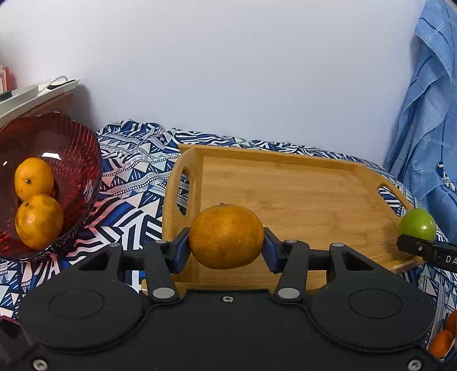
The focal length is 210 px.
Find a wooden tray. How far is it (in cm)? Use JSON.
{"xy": [316, 201], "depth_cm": 28.0}
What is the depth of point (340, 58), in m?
0.417
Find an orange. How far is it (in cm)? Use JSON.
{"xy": [226, 235], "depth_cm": 11.1}
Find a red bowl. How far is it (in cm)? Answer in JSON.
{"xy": [54, 138], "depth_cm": 22.4}
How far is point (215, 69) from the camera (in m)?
0.440
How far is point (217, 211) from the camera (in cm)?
12.2
